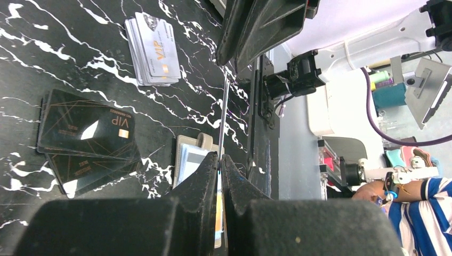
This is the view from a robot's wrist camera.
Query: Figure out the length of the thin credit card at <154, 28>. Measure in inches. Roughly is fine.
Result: Roughly 3 inches
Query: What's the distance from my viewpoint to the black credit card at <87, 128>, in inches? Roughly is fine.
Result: Roughly 9 inches
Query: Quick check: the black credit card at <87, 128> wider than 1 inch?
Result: Yes
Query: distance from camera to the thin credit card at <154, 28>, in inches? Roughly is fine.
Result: Roughly 13 inches
